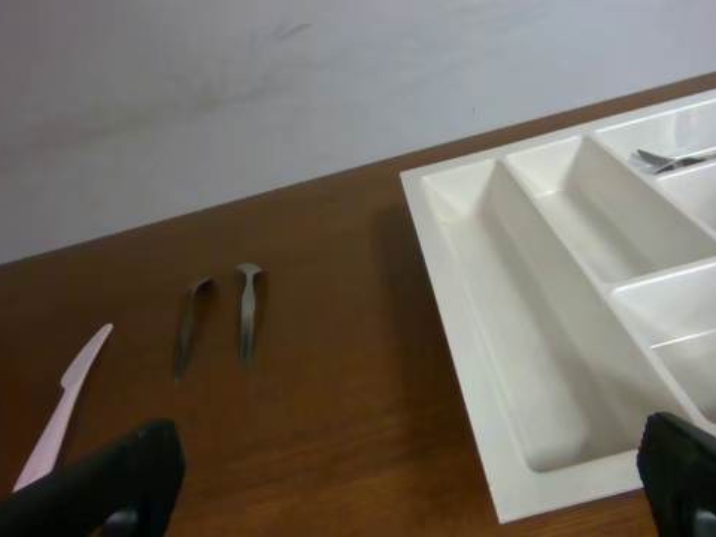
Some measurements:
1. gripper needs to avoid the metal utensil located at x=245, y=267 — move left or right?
right
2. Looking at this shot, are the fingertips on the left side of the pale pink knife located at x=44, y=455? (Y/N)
N
